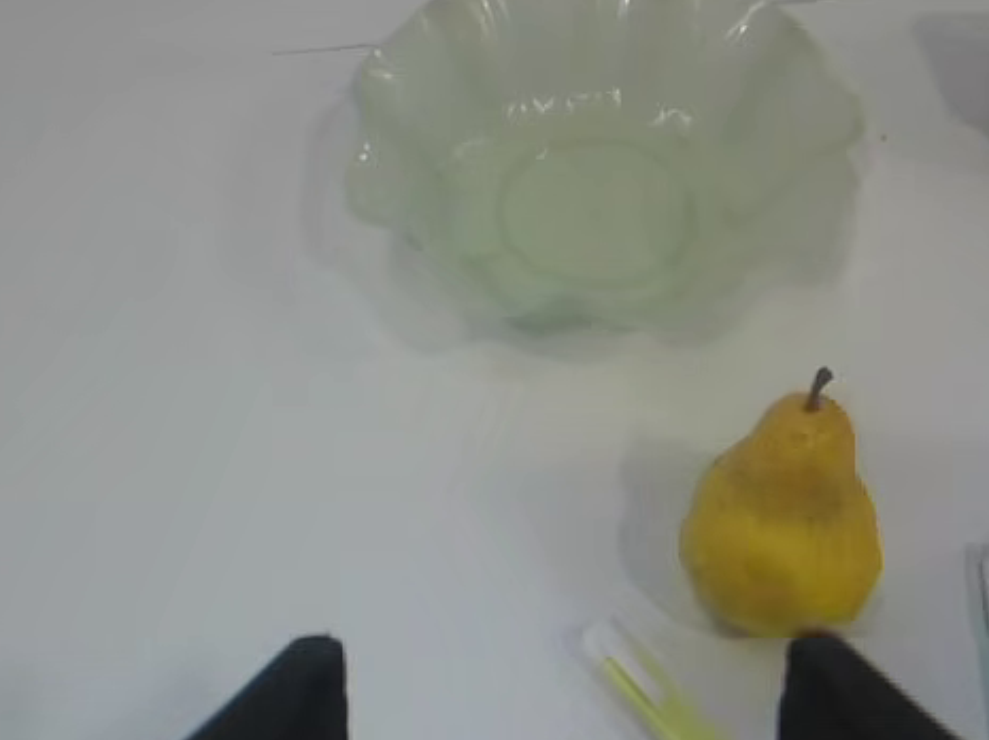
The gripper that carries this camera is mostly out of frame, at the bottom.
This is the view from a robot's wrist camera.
1. How do I get my jaws over to the plate located at (800, 107)? Need all three directions. (in cm) Leave out the unit. Positive means right and down and forward.
+10.8, -4.1, +38.4
2. State the lateral offset of the pear located at (783, 534) with respect to the gripper tips. (in cm) Leave out the unit. Positive means right.
+7.3
